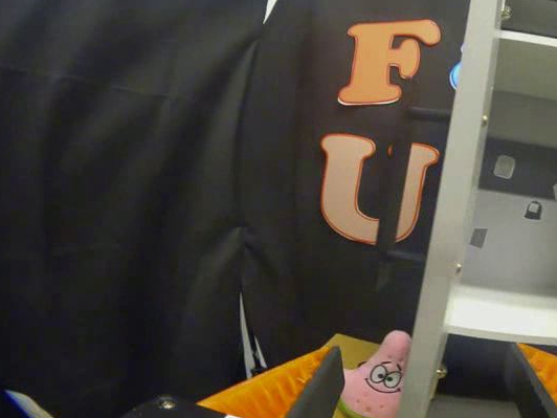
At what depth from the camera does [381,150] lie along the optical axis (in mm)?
842

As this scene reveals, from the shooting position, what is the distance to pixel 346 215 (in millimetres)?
908

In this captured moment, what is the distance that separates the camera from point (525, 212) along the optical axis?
20.43 inches

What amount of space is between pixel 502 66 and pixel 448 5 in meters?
0.523

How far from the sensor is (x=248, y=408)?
10.0 cm

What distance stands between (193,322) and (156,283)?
0.172 metres

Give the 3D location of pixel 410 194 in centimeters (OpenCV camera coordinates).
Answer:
(33.8, -4.2, 80.8)

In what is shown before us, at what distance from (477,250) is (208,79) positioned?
0.818 meters

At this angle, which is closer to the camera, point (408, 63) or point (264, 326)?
point (408, 63)

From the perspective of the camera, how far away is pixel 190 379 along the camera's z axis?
848 mm

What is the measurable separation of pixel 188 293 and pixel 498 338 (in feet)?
2.457

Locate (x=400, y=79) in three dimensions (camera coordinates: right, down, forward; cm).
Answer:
(30.7, -40.5, 80.5)

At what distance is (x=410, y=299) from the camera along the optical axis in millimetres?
837

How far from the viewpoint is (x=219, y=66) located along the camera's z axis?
0.860m

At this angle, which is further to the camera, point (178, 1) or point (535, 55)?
point (178, 1)

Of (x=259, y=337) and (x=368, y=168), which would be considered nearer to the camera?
(x=368, y=168)

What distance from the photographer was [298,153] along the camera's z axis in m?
0.979

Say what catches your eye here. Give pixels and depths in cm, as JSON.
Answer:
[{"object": "pink star toy", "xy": [379, 378], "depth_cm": 58.4}]
